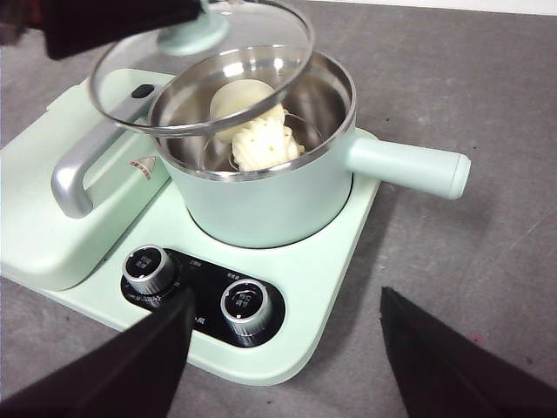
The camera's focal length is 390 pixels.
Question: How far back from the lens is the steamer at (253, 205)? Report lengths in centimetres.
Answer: 27.1

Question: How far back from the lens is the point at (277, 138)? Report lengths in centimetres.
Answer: 29.7

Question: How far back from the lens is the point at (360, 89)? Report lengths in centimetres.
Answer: 52.4

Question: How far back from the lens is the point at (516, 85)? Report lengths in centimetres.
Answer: 48.9

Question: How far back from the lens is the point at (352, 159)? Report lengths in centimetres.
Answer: 28.5

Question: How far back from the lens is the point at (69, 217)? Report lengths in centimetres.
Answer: 31.2

